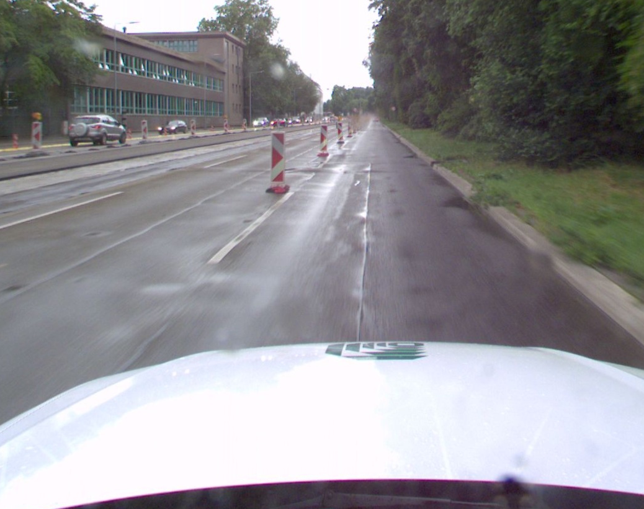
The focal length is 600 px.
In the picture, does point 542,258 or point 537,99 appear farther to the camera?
point 537,99

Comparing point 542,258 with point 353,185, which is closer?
point 542,258

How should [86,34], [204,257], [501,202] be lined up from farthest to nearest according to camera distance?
[86,34], [501,202], [204,257]

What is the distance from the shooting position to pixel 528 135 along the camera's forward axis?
14.6 metres

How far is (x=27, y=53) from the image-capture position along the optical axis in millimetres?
41905

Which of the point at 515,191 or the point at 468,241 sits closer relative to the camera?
the point at 468,241

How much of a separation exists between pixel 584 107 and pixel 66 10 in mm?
41651

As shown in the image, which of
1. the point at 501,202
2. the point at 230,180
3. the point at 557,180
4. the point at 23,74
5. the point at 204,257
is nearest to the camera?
the point at 204,257

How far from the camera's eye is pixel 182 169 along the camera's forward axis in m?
18.1

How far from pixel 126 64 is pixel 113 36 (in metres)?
4.53

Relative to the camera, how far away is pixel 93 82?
56.6m

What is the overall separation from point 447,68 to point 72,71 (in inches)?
1305

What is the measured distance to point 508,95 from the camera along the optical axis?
45.9 ft

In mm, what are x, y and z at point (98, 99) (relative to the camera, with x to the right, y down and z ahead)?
(-21586, -14807, 58126)

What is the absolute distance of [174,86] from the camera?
78.3 metres

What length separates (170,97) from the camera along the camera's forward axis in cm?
7784

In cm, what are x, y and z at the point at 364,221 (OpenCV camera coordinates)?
(64, -51, 904)

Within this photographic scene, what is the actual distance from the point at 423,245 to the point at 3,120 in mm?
45171

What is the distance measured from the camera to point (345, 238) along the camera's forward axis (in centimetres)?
792

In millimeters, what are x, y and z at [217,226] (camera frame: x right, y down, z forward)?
(-1495, -449, 9003)

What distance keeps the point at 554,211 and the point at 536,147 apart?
658 centimetres

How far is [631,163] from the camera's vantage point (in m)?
12.9

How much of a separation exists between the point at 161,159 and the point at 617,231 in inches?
726
